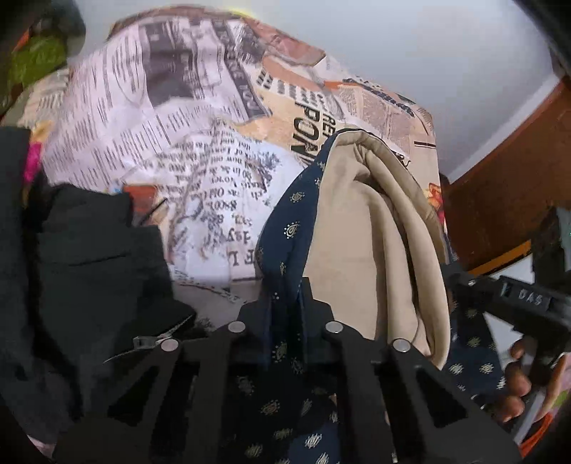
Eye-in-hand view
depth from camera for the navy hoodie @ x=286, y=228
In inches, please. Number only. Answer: 5.0
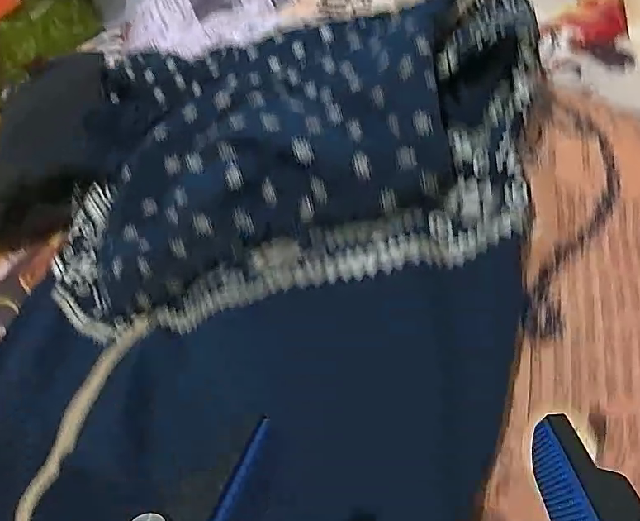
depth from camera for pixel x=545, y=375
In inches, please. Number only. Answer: 7.9
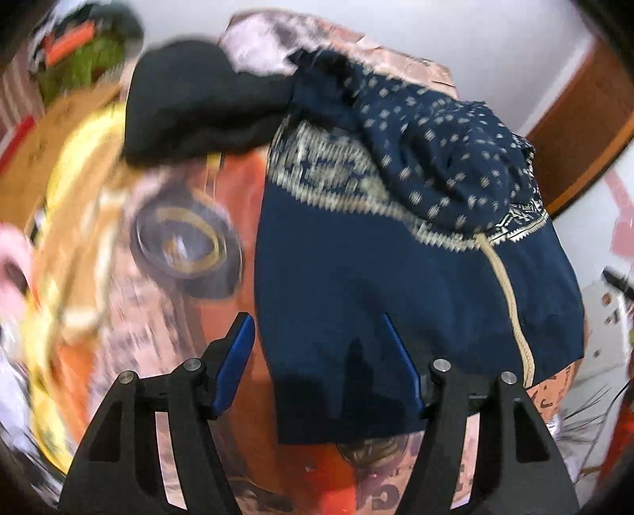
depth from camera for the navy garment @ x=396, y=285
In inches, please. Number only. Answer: 6.8
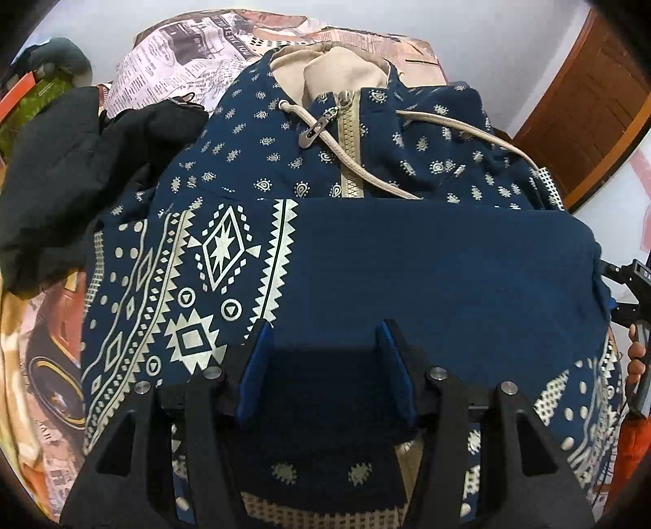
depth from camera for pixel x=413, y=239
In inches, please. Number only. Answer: 5.3
